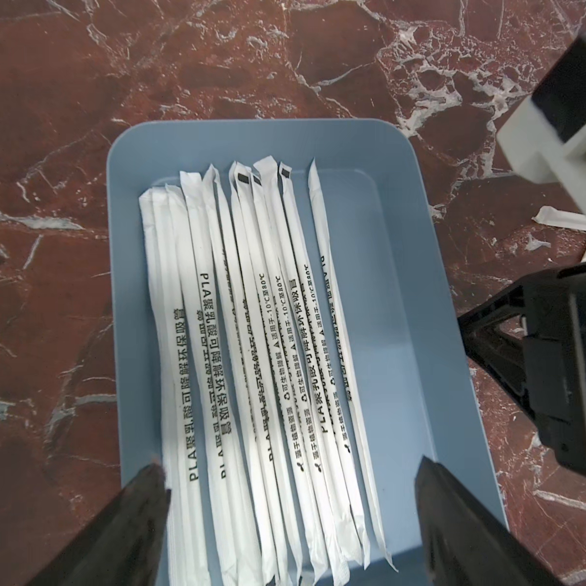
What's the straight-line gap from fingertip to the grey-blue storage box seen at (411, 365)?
5.8 inches.
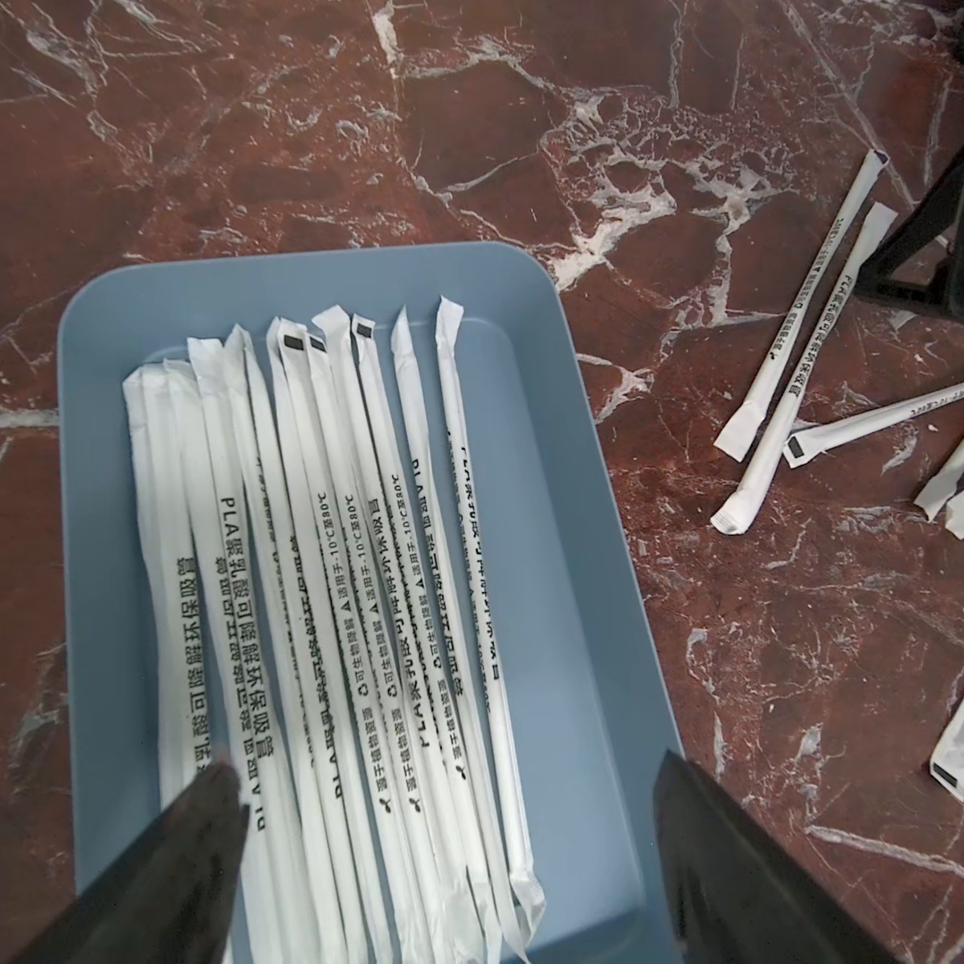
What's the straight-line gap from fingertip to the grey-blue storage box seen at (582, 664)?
5.5 inches.
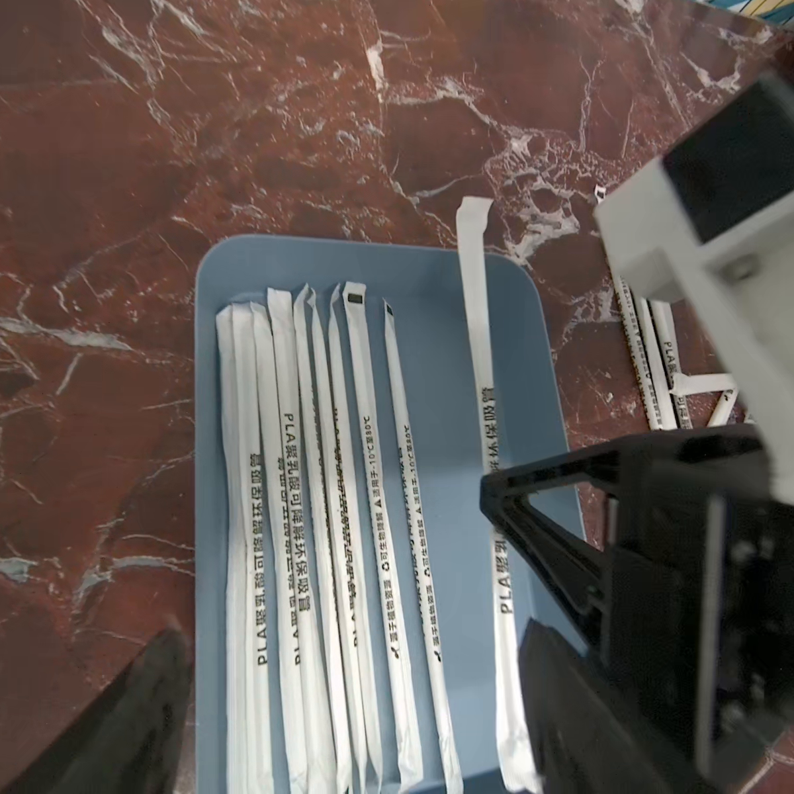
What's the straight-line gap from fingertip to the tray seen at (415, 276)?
7.9 inches.
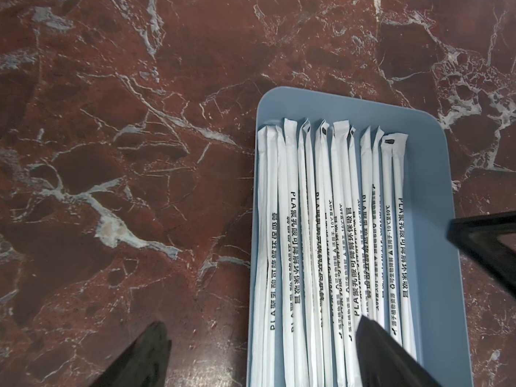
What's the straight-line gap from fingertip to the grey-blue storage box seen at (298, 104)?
7.1 inches.
